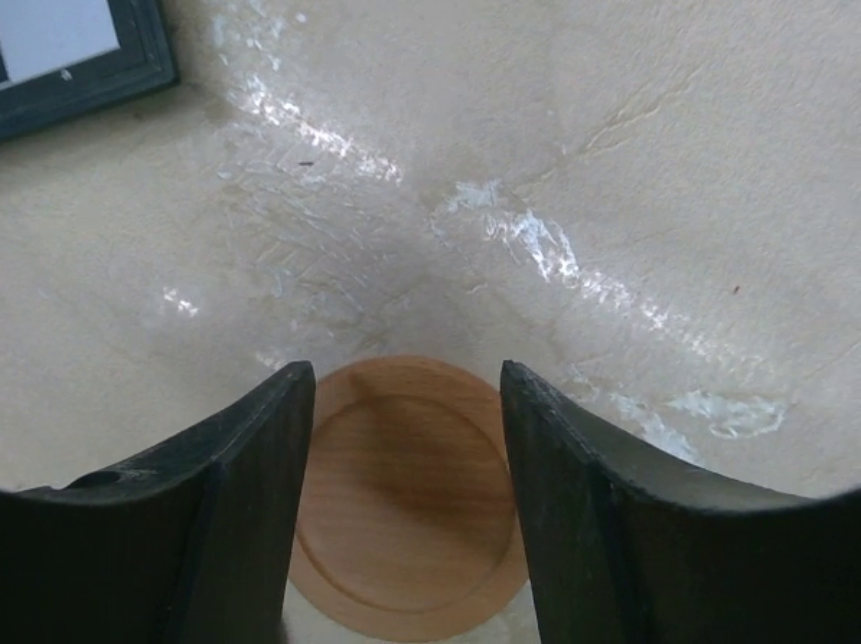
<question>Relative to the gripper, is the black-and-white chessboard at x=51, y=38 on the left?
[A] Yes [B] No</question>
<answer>[A]</answer>
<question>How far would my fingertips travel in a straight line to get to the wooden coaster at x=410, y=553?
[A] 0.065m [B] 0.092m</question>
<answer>[A]</answer>
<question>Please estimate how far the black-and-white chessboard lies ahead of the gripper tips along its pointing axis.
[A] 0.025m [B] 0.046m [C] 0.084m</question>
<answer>[C]</answer>
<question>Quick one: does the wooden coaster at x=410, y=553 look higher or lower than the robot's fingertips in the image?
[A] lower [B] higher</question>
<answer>[A]</answer>
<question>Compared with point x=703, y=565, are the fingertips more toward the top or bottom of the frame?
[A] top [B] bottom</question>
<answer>[A]</answer>
